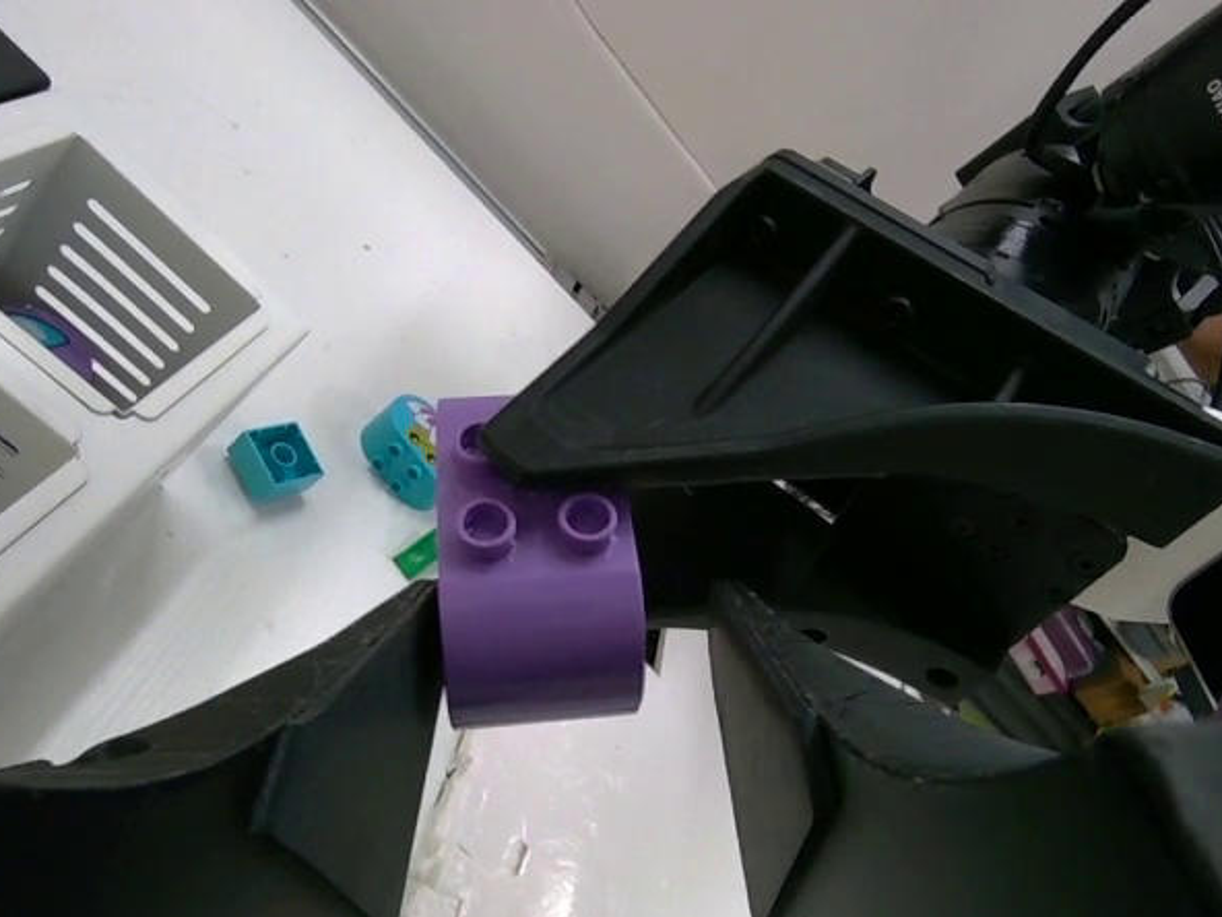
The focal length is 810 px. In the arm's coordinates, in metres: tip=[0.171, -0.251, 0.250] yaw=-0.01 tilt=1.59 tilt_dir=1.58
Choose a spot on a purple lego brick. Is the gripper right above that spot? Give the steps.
Purple lego brick: pixel (541, 597)
Spot straight below the gripper: (102, 875)
Error right in the picture ~ -0.018 m (measured parallel to the ground, though from here the point appears right of the landing spot)
Error up in the picture ~ -0.014 m (measured parallel to the ground, though from here the point appears above the landing spot)
Picture right, in the arm's axes = (cos(yaw), sin(yaw)) = (cos(-0.01), sin(-0.01)) = (1.000, -0.010)
Picture up, in the arm's axes = (-sin(yaw), cos(yaw)) = (0.010, 1.000)
Move = error right * picture right + error up * picture up = -0.018 * (1.000, -0.010) + (-0.014) * (0.010, 1.000) = (-0.018, -0.014) m
New position = tip + move = (0.171, -0.251) + (-0.018, -0.014) = (0.153, -0.265) m
Length of the move = sqrt((-0.018)**2 + (-0.014)**2) = 0.023 m
Lined up (within 0.02 m)? 0.023 >= 0.02, so no
